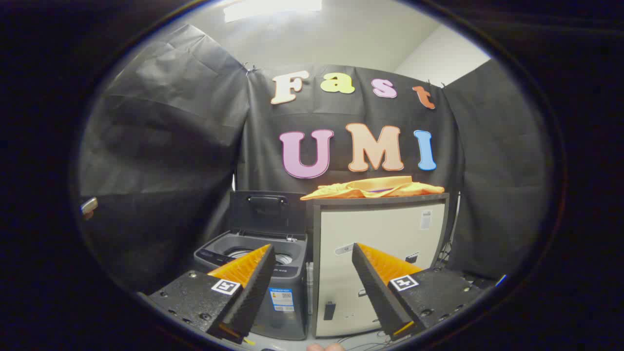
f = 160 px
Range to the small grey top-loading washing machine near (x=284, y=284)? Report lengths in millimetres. around 313mm
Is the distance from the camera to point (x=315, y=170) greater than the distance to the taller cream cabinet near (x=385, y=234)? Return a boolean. true
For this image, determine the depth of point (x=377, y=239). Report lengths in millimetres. around 332mm
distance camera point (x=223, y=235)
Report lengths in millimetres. around 581mm
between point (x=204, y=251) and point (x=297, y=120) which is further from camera point (x=297, y=120)
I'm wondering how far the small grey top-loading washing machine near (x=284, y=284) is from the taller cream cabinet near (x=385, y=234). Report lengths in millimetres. around 285mm
